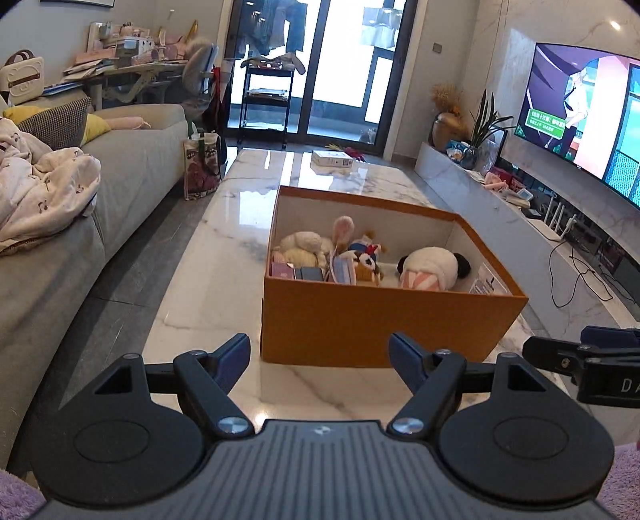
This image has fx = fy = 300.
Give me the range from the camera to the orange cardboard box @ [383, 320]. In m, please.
around 0.27 m
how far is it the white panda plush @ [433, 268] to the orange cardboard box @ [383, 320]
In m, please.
around 0.16 m
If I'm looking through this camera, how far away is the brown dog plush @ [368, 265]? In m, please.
around 0.39 m
